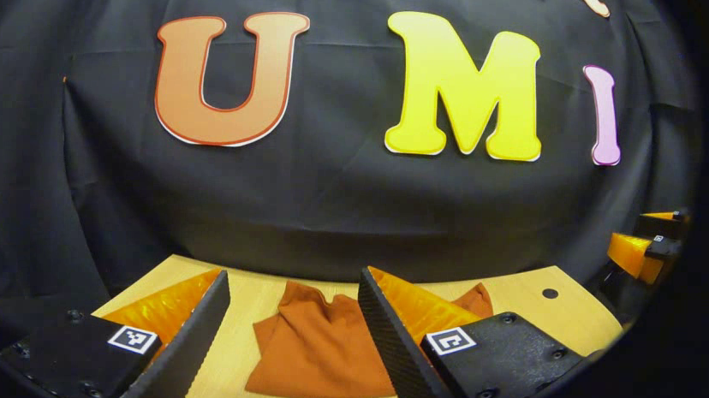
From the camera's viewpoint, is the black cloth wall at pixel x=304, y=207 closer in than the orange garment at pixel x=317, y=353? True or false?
False
